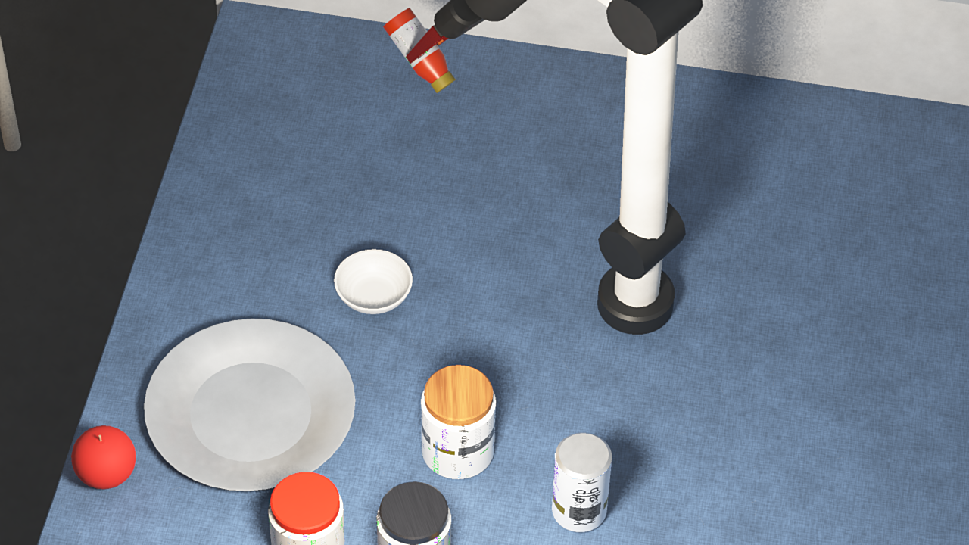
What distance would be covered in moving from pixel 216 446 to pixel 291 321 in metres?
0.212

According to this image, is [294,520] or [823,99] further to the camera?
[823,99]

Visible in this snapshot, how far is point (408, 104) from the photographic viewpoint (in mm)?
3497

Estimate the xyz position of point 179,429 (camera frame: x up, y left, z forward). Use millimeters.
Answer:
(-192, 374, 3148)

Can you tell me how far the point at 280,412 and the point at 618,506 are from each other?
0.434m

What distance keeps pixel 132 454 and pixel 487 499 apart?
429 millimetres

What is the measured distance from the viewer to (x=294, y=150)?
3.443 metres

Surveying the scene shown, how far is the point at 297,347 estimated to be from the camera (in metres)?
3.222

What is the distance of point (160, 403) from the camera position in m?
3.163

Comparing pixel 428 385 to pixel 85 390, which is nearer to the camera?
pixel 428 385

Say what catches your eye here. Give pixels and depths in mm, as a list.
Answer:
- bottle (427, 63): 3256 mm
- jar (458, 421): 3025 mm

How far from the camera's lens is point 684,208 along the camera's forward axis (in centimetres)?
339.0

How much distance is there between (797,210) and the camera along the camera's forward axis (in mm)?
3392

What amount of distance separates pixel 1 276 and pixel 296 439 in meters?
1.112

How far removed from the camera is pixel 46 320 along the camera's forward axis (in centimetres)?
404.7

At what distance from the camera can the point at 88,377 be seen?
3.980 meters

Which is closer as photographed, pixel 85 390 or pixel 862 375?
pixel 862 375

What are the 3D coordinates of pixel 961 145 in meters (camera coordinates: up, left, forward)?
(0.171, -0.644, 3.466)
